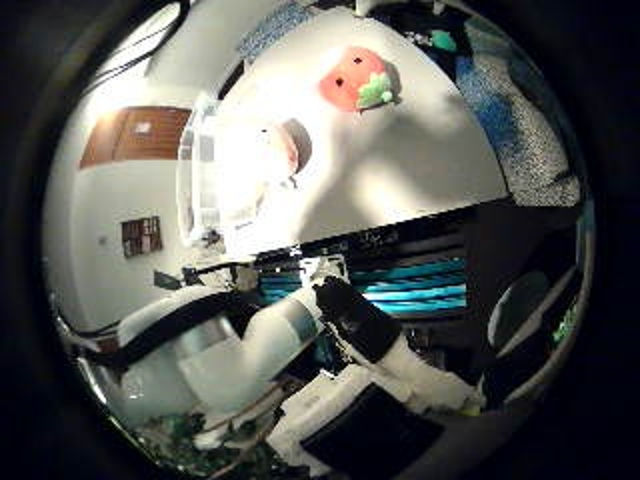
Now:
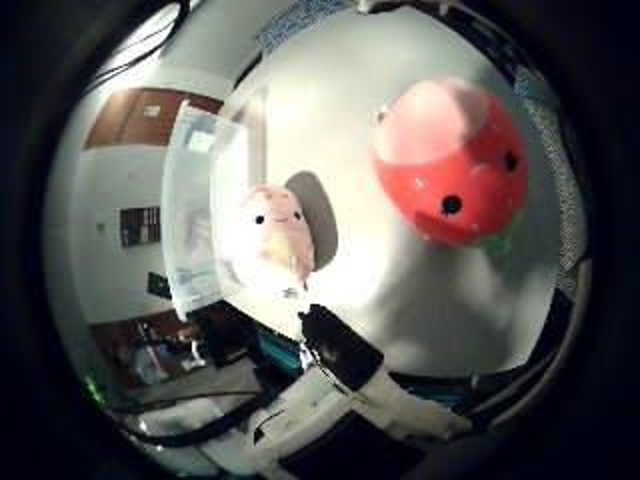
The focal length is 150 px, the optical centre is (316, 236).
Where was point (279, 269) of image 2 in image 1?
[276, 148]
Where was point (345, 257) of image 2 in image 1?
[317, 150]
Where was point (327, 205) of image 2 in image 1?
[303, 129]
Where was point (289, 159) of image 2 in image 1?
[278, 116]
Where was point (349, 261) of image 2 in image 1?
[320, 151]
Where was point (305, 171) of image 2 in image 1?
[289, 118]
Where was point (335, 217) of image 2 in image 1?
[308, 132]
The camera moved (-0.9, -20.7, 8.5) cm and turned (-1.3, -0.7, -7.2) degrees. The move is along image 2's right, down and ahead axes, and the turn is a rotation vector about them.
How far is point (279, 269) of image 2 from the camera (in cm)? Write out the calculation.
Match in image 1: (276, 148)
Lens distortion: too large to triangulate
Estimated depth ≈ 15.6 cm
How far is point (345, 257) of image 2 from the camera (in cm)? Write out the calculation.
Match in image 1: (317, 150)
Lens distortion: too large to triangulate
Estimated depth ≈ 19.3 cm
